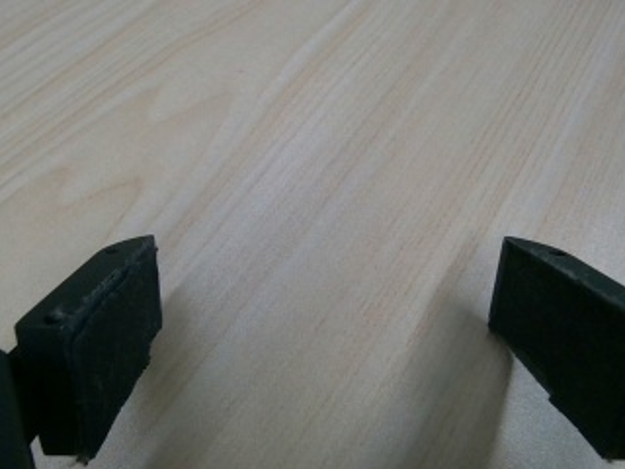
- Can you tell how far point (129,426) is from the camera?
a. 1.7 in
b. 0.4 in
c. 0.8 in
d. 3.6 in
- d.
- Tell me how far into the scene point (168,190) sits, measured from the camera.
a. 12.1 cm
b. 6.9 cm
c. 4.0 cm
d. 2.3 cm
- a.
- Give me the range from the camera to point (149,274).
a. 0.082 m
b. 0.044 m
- a.
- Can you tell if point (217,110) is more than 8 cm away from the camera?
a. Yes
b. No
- a.
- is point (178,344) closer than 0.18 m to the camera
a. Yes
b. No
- a.
